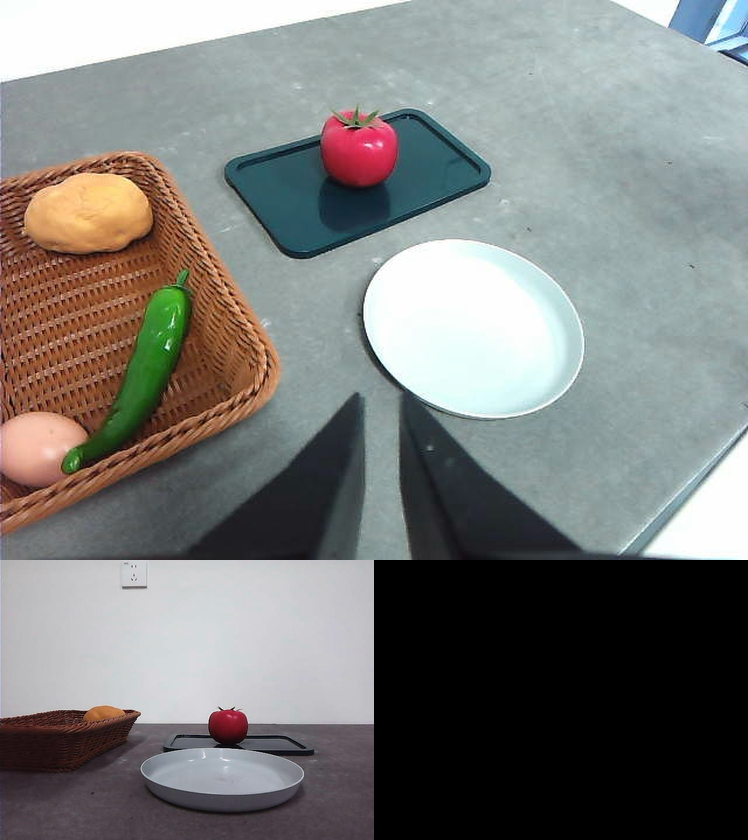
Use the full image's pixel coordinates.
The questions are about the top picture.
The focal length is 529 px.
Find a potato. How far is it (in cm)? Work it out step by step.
Pixel: (87, 212)
Endpoints: (89, 172), (89, 254)
Size in pixels = 254 − 172 = 82 px
Real size ≈ 6.6 cm
Depth = focal length × real size / size in pixels = 529 × 6.6 / 82 = 42.6 cm
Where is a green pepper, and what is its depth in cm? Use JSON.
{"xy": [146, 367], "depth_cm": 36.7}
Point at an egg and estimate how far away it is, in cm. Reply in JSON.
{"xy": [36, 445], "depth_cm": 31.5}
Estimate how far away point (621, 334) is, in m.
0.480
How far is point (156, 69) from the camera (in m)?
0.695
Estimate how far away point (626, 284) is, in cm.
52.3
